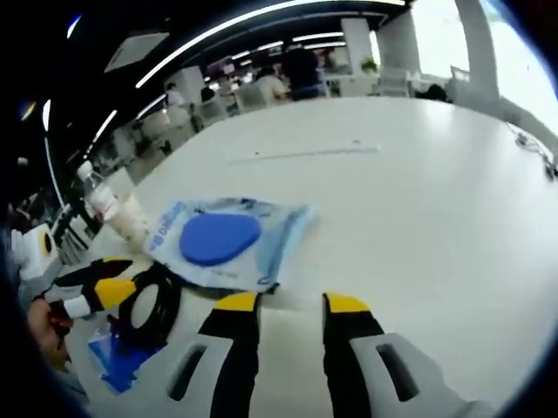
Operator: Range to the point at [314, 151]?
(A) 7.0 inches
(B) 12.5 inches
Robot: (B)
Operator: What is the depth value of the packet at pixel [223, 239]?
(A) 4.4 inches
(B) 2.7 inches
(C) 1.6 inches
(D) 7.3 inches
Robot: (D)
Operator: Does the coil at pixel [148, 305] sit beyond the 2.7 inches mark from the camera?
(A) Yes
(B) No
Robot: (A)
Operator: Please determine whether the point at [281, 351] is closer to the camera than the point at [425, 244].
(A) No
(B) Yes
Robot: (B)
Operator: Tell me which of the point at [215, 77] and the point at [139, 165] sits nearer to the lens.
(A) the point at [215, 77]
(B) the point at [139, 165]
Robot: (A)
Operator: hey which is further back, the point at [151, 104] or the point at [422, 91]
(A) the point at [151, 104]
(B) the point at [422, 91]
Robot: (A)
